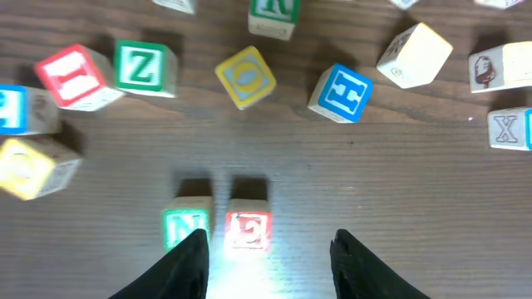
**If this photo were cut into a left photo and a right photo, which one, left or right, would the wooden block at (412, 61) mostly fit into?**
right

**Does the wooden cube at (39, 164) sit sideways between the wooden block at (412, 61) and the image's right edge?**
no

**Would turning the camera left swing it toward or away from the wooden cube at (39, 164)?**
toward

